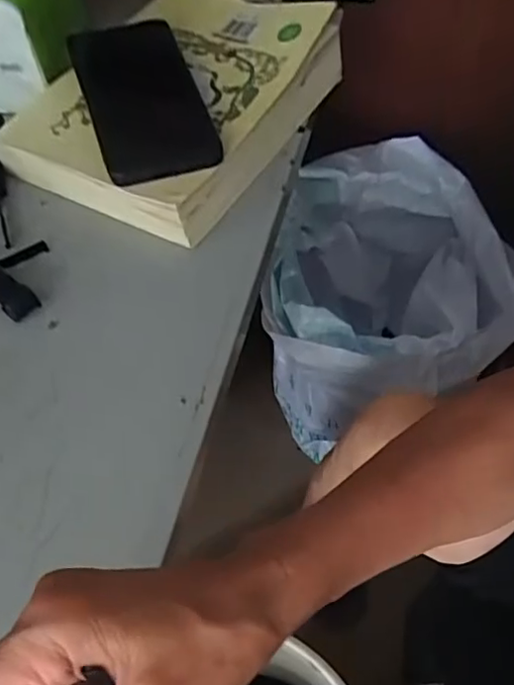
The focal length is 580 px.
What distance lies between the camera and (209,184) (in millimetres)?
459

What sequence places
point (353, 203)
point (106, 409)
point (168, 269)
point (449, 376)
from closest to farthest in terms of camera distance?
point (106, 409)
point (168, 269)
point (449, 376)
point (353, 203)

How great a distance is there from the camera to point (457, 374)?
0.611 metres

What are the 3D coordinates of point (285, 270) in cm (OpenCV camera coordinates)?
(3.7, -6.3, 70.6)

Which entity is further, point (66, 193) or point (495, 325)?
point (495, 325)

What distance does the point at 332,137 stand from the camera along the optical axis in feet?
2.569

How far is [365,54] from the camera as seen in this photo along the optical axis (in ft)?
2.494

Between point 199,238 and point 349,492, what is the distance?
9.76 inches

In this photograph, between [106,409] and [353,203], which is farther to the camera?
[353,203]

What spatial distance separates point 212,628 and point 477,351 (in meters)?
0.499

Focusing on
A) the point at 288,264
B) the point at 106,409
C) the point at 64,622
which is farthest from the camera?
the point at 288,264

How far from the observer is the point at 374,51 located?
0.759m

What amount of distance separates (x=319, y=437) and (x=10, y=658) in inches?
28.17

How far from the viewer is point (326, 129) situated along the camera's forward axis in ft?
2.526

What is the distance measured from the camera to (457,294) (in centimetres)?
69.7

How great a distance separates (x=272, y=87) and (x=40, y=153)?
17.4 centimetres

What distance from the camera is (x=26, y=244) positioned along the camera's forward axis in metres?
0.460

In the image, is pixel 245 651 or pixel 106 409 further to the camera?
pixel 106 409

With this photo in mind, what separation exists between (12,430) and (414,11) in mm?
618

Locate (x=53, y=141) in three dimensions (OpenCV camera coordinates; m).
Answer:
(-0.135, -0.122, 0.488)

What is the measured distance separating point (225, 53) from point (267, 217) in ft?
0.499

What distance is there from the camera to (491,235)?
0.673 m

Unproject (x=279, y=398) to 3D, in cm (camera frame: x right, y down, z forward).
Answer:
(3.9, 10.1, 93.7)
